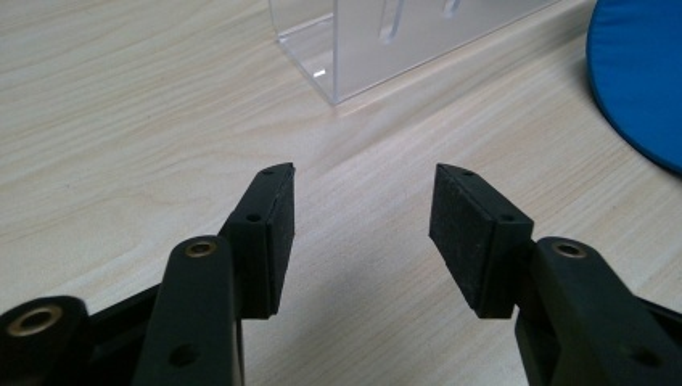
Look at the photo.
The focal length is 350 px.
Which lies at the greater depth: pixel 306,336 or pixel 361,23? Comparing pixel 306,336 with pixel 361,23, the object at greater depth is pixel 361,23.
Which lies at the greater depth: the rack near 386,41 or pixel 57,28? Comparing the rack near 386,41 with pixel 57,28, the object at greater depth is pixel 57,28.
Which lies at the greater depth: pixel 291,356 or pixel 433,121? Comparing pixel 291,356 with pixel 433,121, the object at greater depth is pixel 433,121.
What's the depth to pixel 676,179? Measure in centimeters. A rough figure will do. The photo places pixel 676,179 at a depth of 16 cm.
